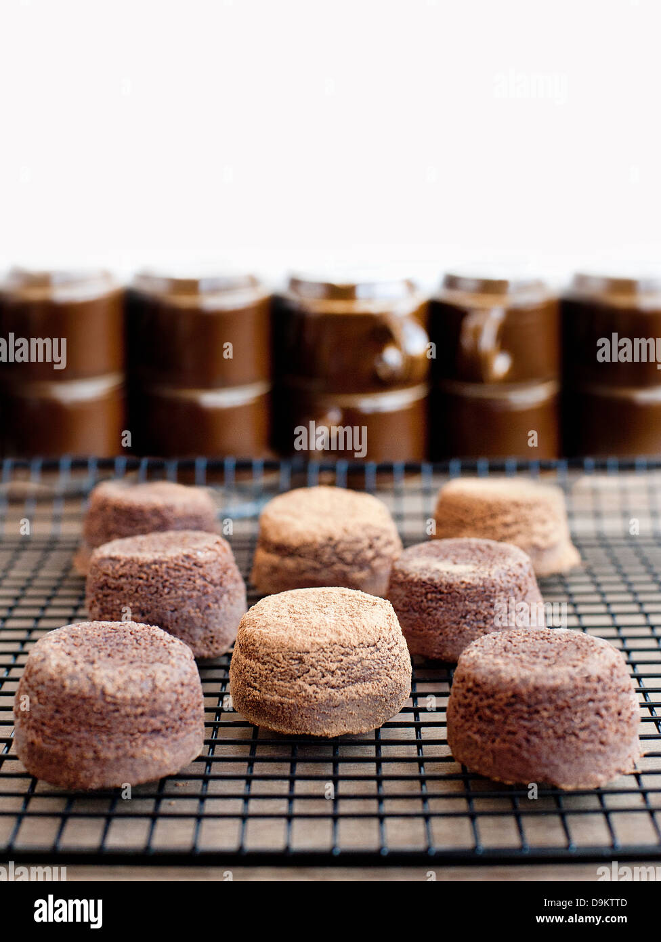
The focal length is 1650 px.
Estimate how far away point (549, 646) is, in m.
0.52
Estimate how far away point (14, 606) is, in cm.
63.4
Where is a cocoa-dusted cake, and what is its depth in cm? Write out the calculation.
Position in the image: (543, 709)
Opposite edges: (451, 696), (637, 722)
Apparent span = √((637 − 451)² + (722 − 696)²) = 188 px
Real span ≈ 5.7 cm
Depth = focal length × real span ÷ apparent span = 1650 × 5.7 ÷ 188 = 50.0 cm
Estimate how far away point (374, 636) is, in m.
0.54
